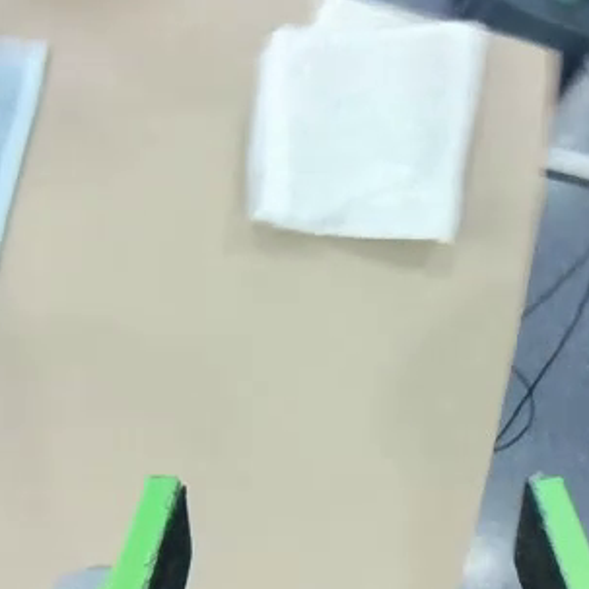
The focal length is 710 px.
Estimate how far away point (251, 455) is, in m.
0.550
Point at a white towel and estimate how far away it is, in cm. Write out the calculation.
Location: (362, 129)
Edge pixels: (255, 95), (471, 132)
Span in the image = sqrt((471 - 255)^2 + (132 - 95)^2) = 219 px
Actual span ≈ 18.0 cm
Depth = focal length * actual span / span in the image = 710 * 18.0 / 219 = 58.4 cm
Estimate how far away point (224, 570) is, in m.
0.540
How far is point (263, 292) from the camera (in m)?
0.562
